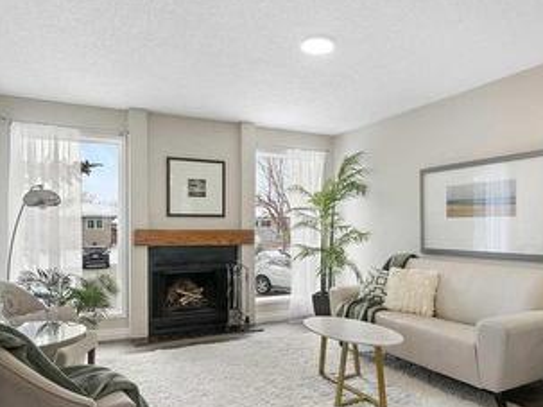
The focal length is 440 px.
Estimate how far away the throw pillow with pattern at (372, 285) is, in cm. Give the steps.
Edges: (377, 269), (371, 301)
Actual size ≈ 31.0 cm
Apparent size = √((377 - 371)² + (301 - 269)²) = 33 px
Depth = focal length · actual size / apparent size = 440 · 31.0 / 33 = 413.3 cm
